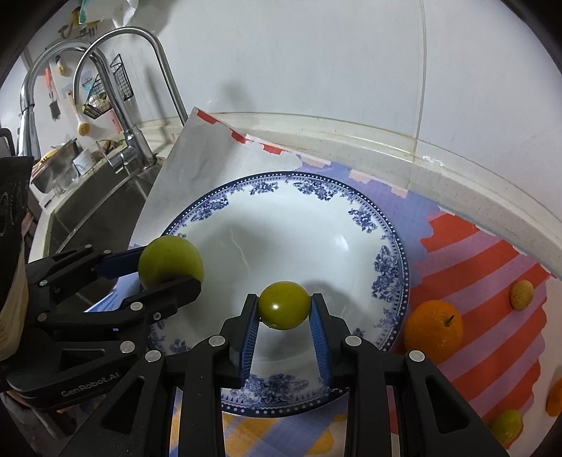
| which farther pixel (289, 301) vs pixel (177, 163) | pixel (177, 163) |
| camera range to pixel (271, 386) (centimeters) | 10.6 |
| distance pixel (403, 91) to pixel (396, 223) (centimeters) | 12.1 |
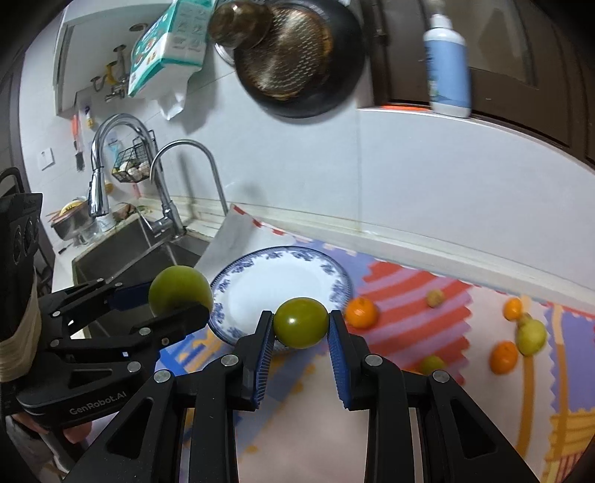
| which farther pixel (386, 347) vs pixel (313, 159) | pixel (313, 159) |
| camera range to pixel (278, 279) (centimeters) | 36.8 |
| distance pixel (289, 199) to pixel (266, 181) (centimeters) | 6.1 |
